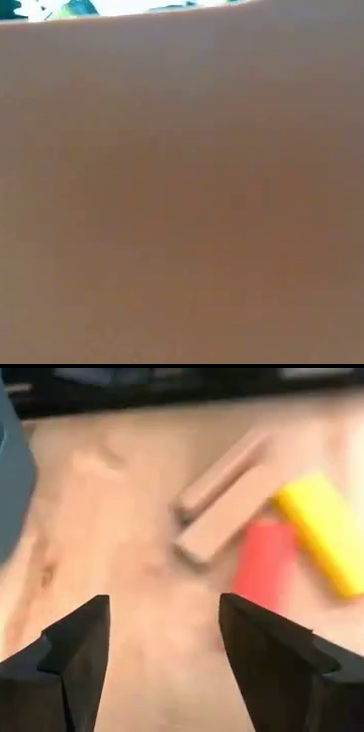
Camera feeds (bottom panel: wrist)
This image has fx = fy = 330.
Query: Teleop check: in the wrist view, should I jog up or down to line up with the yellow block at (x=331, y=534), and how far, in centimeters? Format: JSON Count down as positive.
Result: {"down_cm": -0.2}
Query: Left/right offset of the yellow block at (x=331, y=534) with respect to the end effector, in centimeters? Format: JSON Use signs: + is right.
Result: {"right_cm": 9.7}
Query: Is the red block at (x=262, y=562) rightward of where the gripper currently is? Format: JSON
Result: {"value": true}
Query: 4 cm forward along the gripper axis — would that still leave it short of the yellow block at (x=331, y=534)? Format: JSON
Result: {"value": true}
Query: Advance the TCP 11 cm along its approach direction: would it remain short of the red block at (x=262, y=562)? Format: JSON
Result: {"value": false}
